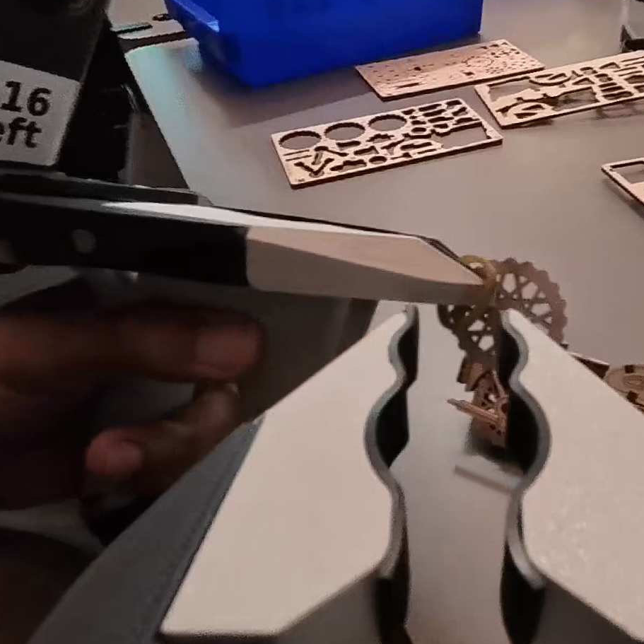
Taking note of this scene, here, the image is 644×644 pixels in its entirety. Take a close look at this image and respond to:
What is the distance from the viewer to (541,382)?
9.7 cm

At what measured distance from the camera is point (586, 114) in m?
0.450

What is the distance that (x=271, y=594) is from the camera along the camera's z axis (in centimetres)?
6.9

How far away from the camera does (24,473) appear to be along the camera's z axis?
0.212m

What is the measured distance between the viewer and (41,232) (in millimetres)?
157

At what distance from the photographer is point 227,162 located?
18.86 inches

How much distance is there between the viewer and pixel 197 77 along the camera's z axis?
0.635 metres
